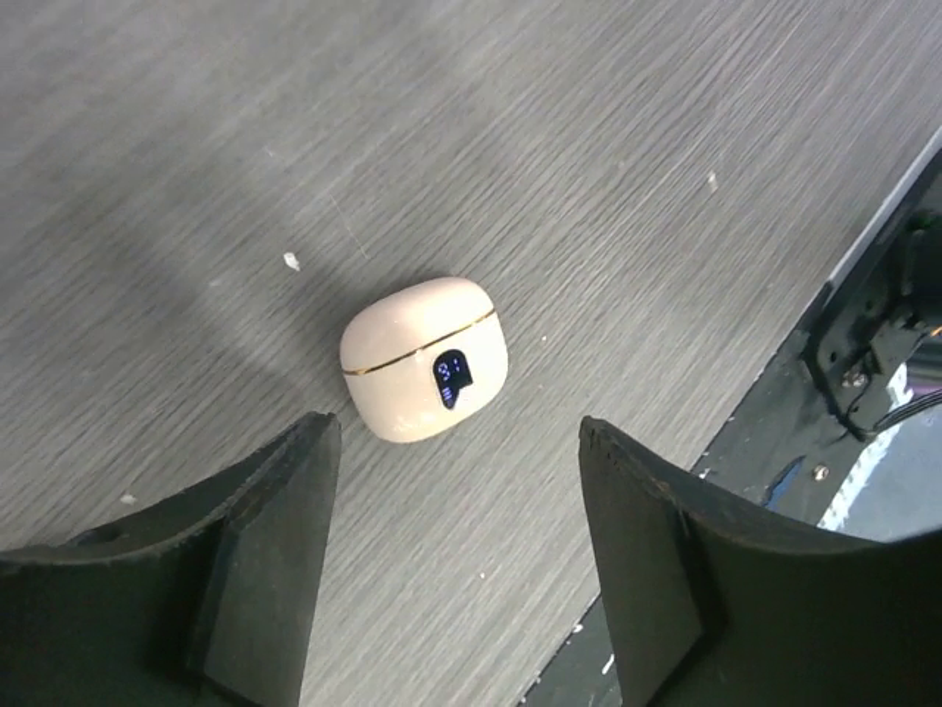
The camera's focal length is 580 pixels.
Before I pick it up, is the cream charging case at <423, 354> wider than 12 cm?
no
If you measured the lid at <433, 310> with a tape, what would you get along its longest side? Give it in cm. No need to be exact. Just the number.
5
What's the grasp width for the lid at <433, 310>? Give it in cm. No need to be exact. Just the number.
2
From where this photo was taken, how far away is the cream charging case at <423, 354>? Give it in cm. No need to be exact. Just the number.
17
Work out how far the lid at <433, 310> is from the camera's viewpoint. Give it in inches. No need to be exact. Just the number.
7
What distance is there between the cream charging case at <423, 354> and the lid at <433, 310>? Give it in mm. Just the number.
14
